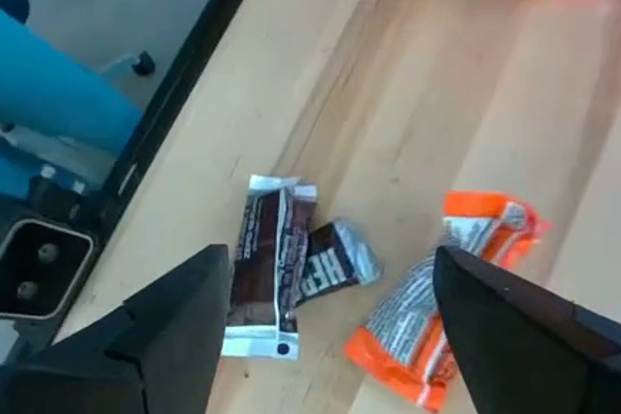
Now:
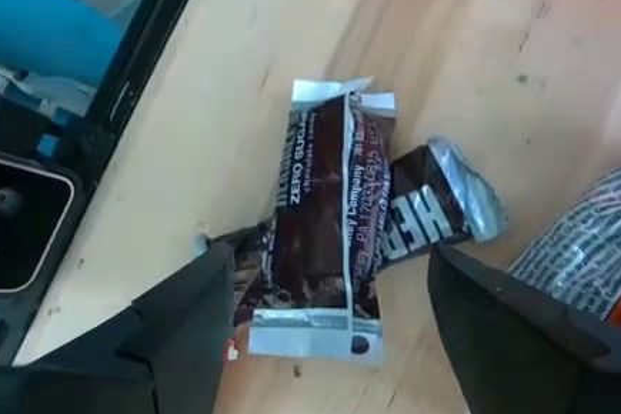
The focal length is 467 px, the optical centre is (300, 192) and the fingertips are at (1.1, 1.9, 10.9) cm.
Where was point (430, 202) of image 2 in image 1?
[332, 259]
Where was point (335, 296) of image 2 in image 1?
[268, 317]
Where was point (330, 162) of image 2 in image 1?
[270, 231]
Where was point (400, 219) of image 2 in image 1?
[313, 269]
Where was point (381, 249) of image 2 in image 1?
[301, 288]
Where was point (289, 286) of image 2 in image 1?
[239, 311]
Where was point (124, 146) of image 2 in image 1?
[129, 214]
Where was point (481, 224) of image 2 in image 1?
[364, 274]
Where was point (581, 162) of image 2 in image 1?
[427, 235]
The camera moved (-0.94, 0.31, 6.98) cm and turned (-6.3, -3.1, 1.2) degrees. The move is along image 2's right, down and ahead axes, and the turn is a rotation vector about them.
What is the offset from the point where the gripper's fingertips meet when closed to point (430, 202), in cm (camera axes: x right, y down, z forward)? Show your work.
Match in image 1: (332, 259)
Lens distortion: small
With the camera's turn undone = (332, 259) rotated by (6.3, 3.1, -1.2) degrees = (358, 206)
Disparity in x = 358 − 430 = -72 px
Pixels from centre = 358 − 300 = 58 px
Depth = (focal length × move right − pixels from centre × move ahead) ÷ disparity = (467 × (-0.94) − 58 × 6.98) ÷ (-72) = (-438.98 − 404.84) ÷ (-72) = -843.82 ÷ (-72) = 11.7 cm
Right of the camera = (x − centre x) × depth ÷ focal length = (430 − 300) × 11.7 ÷ 467 = 3.3 cm
Down from the camera = (y − centre y) × depth ÷ focal length = (202 − 192) × 11.7 ÷ 467 = 0.3 cm
Offset = (right, down, depth) − fingertips = (3.3, 0.3, 11.7) − (1.1, 1.9, 10.9) = (2.2, -1.6, 0.8) cm
Would closing now pinch that exact spot? maybe
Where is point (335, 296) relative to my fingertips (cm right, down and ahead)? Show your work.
Match in image 1: (268, 317)
Lens distortion: small
With the camera's turn undone = (268, 317) rotated by (6.3, 3.1, -1.2) degrees = (296, 263)
Disparity in x = 296 − 335 = -39 px
Pixels from centre = 296 − 300 = -4 px
Depth = (focal length × move right − pixels from centre × move ahead) ÷ disparity = (467 × (-0.94) − (-4) × 6.98) ÷ (-39) = (-438.98 − (-27.92)) ÷ (-39) = -411.06 ÷ (-39) = 10.5 cm
Right of the camera = (x − centre x) × depth ÷ focal length = (335 − 300) × 10.5 ÷ 467 = 0.8 cm
Down from the camera = (y − centre y) × depth ÷ focal length = (296 − 192) × 10.5 ÷ 467 = 2.3 cm
Offset = (right, down, depth) − fingertips = (0.8, 2.3, 10.5) − (1.1, 1.9, 10.9) = (-0.3, 0.4, -0.4) cm
Would closing now pinch that exact spot? yes
